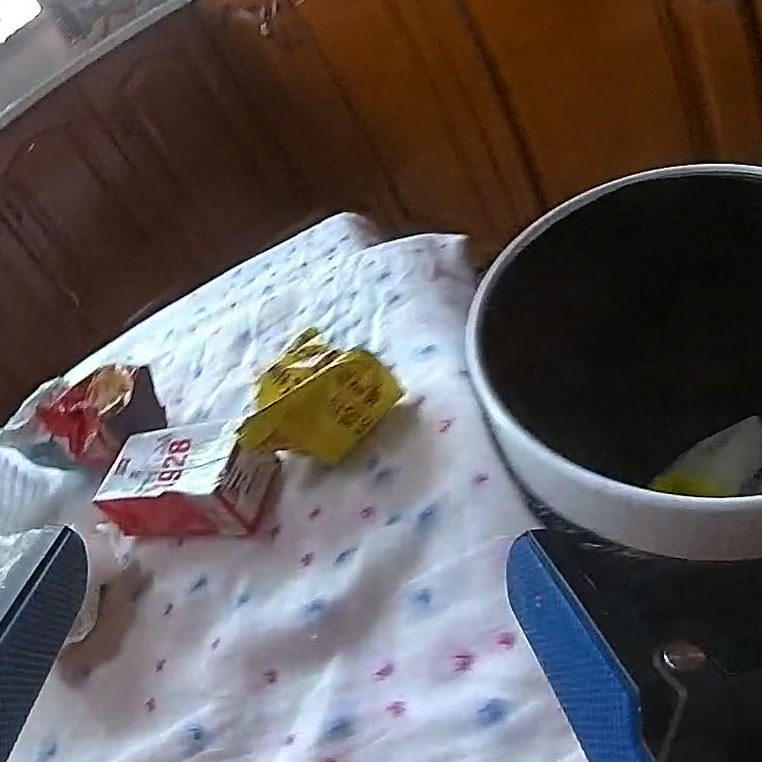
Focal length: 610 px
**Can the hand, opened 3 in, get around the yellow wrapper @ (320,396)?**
yes

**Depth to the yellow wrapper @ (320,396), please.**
253 mm from the camera.

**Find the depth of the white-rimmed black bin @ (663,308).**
Roughly 278 mm.

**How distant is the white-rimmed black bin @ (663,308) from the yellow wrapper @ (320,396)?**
The distance is about 193 mm.

